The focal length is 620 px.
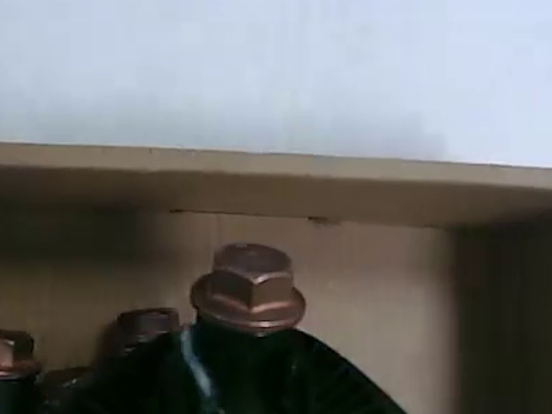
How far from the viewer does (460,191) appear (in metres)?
0.14

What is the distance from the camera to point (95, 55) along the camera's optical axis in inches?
7.43

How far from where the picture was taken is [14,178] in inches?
5.37

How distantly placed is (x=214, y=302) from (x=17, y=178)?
54mm

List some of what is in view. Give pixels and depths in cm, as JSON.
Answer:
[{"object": "bolt", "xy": [247, 287], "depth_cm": 11.5}]

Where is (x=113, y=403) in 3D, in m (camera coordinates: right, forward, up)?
(-0.028, 0.104, -0.034)

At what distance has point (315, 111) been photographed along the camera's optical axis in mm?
193

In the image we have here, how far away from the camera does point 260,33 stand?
197 mm

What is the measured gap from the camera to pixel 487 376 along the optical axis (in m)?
0.18

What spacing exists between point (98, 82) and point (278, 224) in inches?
2.69

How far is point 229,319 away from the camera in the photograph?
11.5 centimetres

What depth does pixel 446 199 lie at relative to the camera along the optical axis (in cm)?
15.2

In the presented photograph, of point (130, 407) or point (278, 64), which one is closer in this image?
point (130, 407)

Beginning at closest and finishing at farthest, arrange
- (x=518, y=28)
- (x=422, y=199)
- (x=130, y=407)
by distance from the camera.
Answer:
1. (x=130, y=407)
2. (x=422, y=199)
3. (x=518, y=28)

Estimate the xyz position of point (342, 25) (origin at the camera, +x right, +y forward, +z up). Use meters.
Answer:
(0.021, 0.201, 0.057)

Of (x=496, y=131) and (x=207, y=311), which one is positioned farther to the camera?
(x=496, y=131)

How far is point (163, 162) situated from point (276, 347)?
0.04 meters

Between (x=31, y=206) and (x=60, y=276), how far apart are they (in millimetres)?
21
